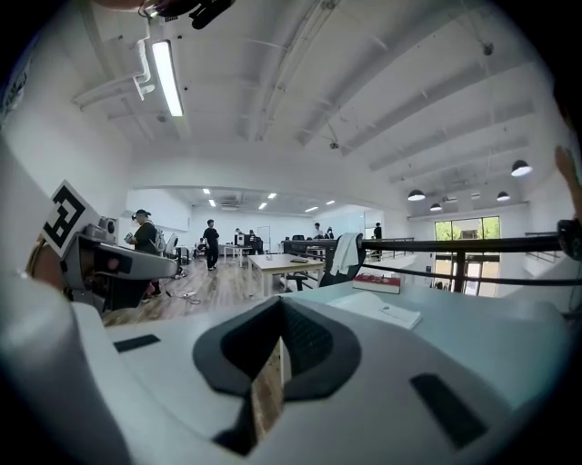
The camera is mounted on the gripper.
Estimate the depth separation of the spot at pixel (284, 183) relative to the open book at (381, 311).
The spot at pixel (284, 183) is 2.81 meters farther back.
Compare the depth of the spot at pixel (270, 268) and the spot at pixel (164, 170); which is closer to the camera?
The spot at pixel (270, 268) sits closer.
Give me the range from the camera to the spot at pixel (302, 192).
Roughly 3.42 meters from the viewpoint.
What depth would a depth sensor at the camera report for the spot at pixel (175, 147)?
It's roughly 2.35 meters from the lens.
